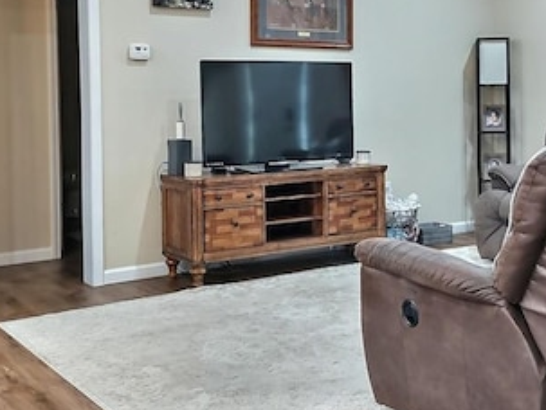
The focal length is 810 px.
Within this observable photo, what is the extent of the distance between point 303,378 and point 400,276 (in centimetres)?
86

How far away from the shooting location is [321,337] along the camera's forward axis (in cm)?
388

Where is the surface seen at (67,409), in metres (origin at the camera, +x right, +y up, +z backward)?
(-0.76, -0.75, -3.16)

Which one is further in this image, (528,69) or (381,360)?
(528,69)

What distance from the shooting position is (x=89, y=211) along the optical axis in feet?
16.9

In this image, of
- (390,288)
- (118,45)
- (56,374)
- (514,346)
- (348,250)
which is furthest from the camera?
(348,250)

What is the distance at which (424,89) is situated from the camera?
20.9 feet

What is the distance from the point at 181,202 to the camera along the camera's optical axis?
200 inches

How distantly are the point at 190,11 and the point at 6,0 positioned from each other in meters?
1.37

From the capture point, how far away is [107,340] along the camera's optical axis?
3965 millimetres

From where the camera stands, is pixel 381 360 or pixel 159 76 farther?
pixel 159 76

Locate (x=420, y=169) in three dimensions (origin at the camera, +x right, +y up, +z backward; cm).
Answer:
(119, 28, -643)

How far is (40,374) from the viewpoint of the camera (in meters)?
3.54

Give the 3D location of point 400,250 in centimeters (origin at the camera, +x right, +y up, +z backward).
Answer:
(43, -15, -271)

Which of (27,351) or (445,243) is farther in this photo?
(445,243)

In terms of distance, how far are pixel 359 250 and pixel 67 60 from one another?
4016mm

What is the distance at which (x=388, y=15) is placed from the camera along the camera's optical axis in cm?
612

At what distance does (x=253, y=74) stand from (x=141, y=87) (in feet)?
2.39

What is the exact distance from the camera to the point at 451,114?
21.5 ft

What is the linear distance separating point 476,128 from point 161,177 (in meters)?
2.84

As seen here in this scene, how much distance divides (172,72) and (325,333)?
86.7 inches

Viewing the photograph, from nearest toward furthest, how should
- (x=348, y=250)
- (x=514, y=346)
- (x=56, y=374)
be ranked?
(x=514, y=346) < (x=56, y=374) < (x=348, y=250)

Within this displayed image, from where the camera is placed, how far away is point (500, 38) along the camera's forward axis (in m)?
6.52
